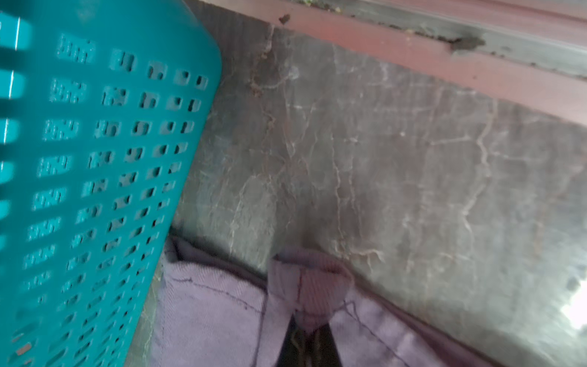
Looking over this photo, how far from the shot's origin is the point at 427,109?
0.322ft

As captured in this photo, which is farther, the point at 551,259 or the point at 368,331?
the point at 368,331

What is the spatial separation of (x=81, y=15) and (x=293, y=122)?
8.0cm

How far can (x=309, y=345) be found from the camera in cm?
8.5

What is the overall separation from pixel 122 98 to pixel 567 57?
168 millimetres

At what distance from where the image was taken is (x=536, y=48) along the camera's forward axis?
99 millimetres

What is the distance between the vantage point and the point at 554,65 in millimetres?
98

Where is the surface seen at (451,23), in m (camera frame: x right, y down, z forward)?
(0.073, -0.069, 0.112)

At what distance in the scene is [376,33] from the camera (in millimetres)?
121

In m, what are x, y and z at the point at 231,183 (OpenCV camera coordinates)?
(-0.034, 0.000, 0.142)

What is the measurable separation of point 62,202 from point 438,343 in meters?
0.148

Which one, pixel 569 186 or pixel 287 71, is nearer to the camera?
pixel 569 186

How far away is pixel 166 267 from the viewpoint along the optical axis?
155 mm

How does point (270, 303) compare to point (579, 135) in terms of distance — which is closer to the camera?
point (579, 135)

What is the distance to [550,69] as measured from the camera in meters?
0.097

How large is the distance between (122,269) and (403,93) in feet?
0.512

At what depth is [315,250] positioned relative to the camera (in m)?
0.124

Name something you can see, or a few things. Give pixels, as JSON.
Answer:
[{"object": "hem", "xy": [310, 287]}]
